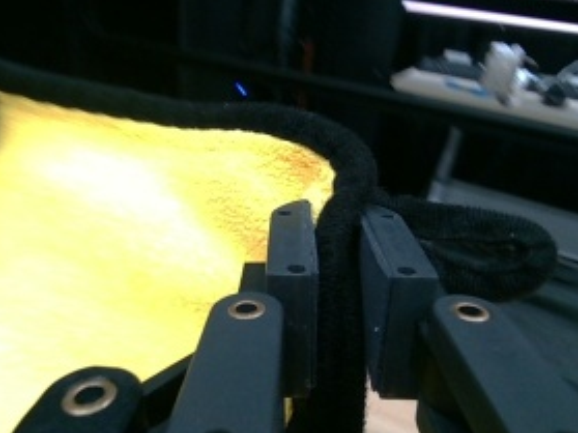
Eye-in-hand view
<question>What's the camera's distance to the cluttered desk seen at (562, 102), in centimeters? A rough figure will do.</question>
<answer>99 centimeters.</answer>
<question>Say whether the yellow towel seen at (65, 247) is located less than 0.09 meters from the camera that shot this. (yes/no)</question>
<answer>No.</answer>
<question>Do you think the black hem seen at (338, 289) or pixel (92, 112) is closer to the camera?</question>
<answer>The black hem seen at (338, 289).</answer>
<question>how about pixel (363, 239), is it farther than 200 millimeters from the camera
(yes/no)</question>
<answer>No.</answer>
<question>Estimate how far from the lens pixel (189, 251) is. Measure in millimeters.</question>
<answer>133 millimeters.</answer>
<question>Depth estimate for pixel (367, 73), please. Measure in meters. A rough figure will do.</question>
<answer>1.40 meters.</answer>
